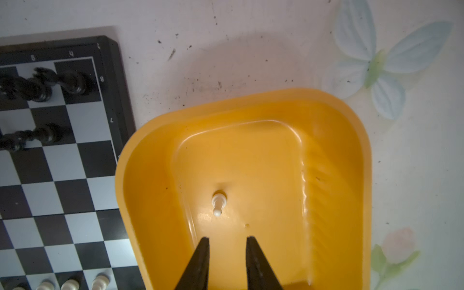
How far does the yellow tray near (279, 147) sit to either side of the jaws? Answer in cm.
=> right: 5.3 cm
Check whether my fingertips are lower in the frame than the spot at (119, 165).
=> yes
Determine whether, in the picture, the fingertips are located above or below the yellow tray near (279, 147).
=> below
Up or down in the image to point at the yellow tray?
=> up
